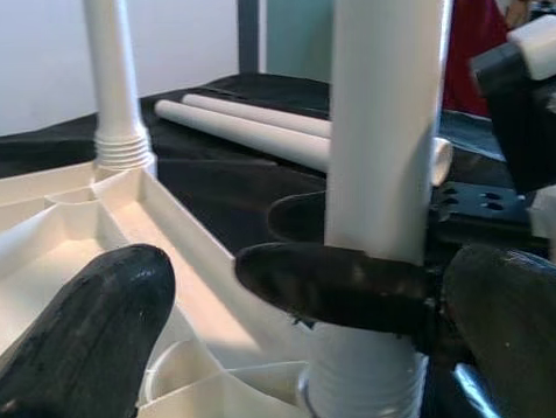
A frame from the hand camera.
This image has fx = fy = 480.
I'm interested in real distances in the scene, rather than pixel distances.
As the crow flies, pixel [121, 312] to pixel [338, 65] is 9.5 cm.
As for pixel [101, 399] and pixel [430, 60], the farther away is pixel [430, 60].
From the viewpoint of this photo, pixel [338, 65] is 13.7 cm away.
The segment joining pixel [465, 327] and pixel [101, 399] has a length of 6.9 cm.
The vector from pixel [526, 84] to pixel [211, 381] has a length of 15.3 cm.
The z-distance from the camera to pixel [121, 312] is 7.4 cm.
